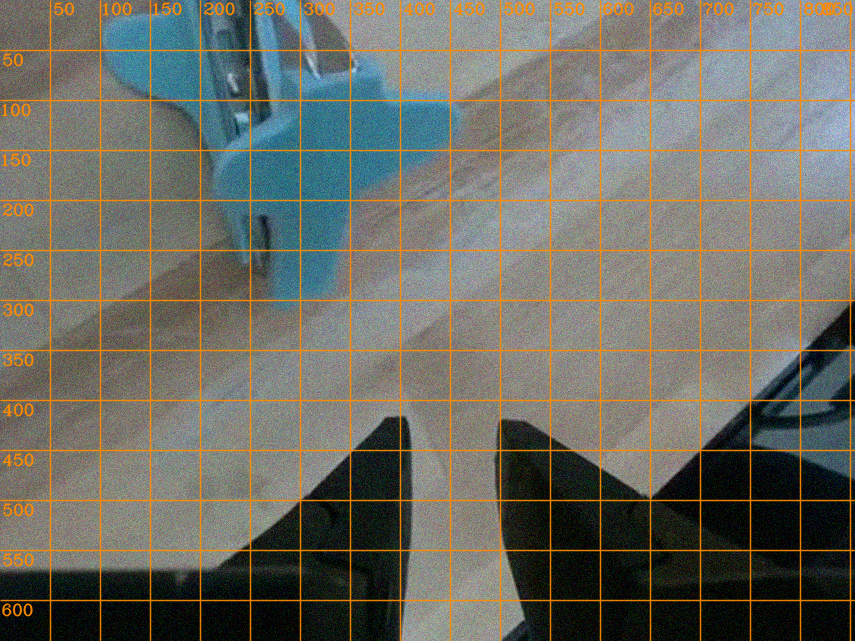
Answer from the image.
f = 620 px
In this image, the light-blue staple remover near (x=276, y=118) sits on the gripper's left.
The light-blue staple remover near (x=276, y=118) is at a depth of 3.2 inches.
